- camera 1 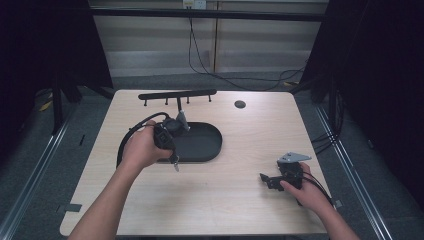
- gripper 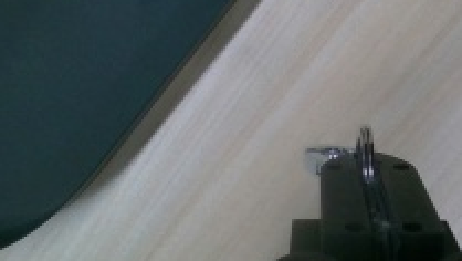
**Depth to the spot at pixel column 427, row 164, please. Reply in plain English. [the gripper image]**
The depth is 21.5 cm.

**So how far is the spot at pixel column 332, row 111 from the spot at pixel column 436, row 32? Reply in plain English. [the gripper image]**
Somewhere around 5.9 cm.

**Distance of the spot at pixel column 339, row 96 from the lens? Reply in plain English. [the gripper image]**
21.3 cm.

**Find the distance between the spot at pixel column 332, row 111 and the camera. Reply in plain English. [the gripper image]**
I'd say 21.4 cm.

